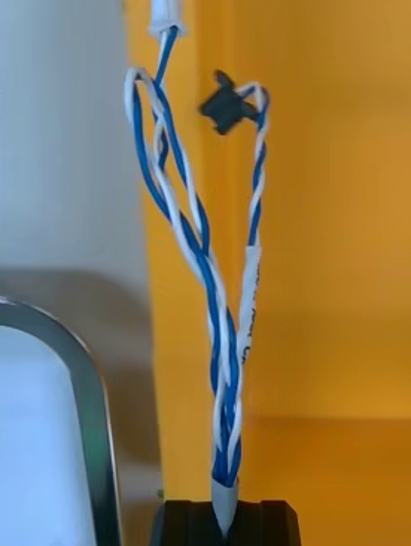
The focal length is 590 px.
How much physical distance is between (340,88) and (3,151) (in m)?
0.123

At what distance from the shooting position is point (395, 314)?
22.7 cm

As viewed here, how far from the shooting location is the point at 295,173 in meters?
0.208

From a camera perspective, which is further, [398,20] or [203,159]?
[398,20]

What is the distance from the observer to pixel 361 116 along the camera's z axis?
0.197 metres

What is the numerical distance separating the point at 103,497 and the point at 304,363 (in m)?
0.101

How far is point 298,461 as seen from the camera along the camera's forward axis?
23.7cm

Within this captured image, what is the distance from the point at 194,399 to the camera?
0.176 m

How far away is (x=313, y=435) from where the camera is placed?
249 millimetres

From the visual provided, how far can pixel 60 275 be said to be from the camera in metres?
0.237

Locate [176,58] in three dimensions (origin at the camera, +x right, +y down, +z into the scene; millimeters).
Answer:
(-7, -51, 136)

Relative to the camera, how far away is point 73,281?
238mm

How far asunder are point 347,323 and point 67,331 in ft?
0.350

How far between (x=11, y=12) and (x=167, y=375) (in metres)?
0.131

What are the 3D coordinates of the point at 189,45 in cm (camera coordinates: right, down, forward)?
(-0.4, -5.3, 13.5)

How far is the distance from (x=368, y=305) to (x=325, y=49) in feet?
0.319

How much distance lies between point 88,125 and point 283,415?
14.2 cm

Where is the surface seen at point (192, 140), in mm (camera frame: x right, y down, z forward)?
(-3, -33, 143)

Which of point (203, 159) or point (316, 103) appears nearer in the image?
point (203, 159)

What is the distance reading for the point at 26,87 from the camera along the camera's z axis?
205 mm

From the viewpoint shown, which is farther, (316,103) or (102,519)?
(102,519)

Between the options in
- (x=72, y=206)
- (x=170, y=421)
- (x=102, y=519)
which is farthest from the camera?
(x=102, y=519)

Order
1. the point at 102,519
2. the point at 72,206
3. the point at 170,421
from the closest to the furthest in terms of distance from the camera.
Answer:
the point at 170,421 → the point at 72,206 → the point at 102,519
